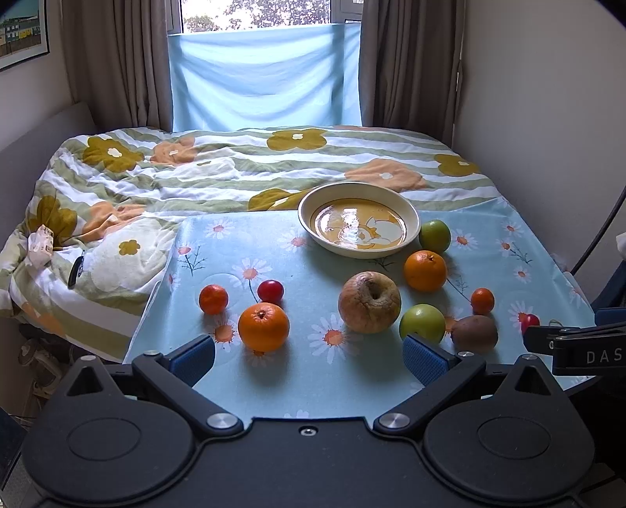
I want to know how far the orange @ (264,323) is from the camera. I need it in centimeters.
30.5

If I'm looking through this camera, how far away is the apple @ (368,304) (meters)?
0.303

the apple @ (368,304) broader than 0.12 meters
No

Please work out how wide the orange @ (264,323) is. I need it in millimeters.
56

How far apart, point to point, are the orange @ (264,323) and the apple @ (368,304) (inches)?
4.4

